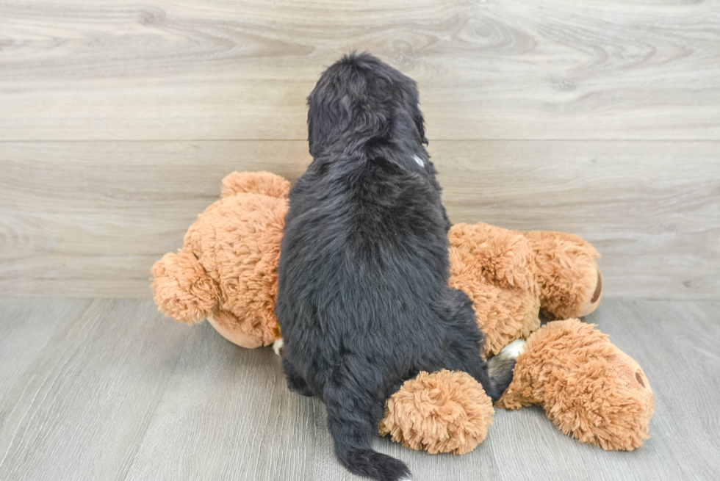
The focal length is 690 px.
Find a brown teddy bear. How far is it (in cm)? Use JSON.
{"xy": [479, 271], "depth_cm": 62.8}
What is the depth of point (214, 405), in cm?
61.8
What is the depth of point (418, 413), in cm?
53.6
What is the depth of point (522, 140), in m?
0.709
